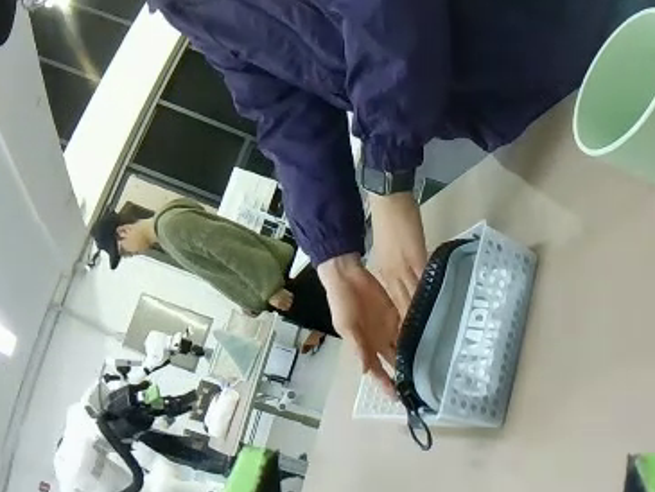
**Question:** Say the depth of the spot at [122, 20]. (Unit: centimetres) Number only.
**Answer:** 588.8

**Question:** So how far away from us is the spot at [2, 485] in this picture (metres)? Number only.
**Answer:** 5.350

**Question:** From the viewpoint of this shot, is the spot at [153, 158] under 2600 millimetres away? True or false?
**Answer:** False.

